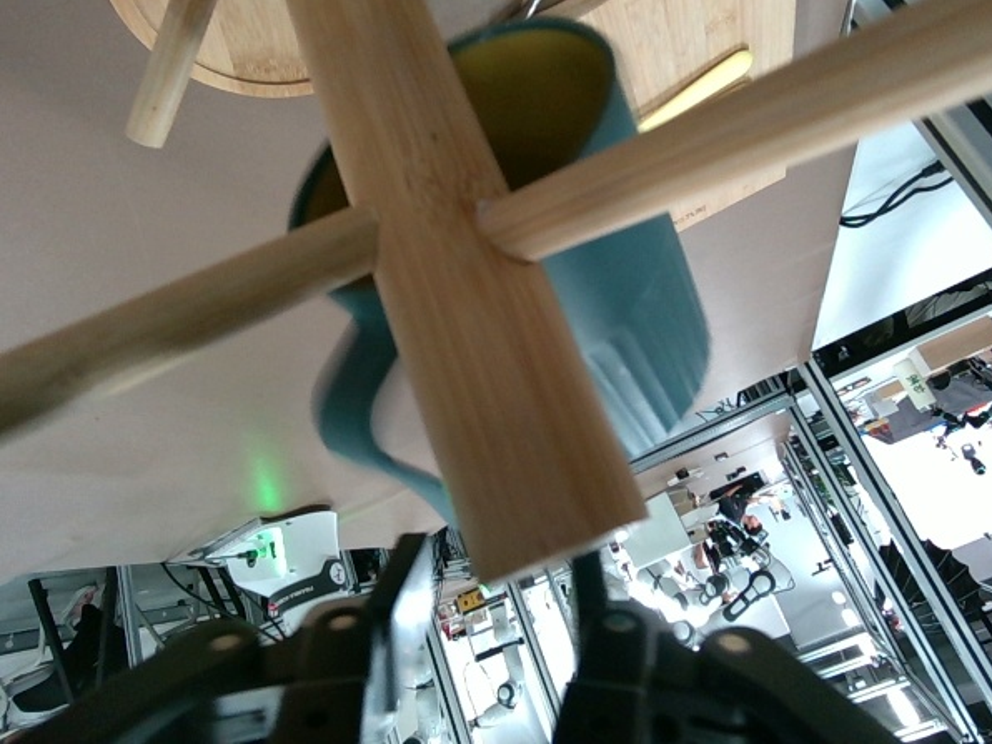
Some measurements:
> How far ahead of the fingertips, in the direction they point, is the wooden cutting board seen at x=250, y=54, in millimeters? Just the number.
167
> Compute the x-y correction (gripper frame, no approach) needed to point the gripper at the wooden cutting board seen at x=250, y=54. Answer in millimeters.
left by 131, up by 194
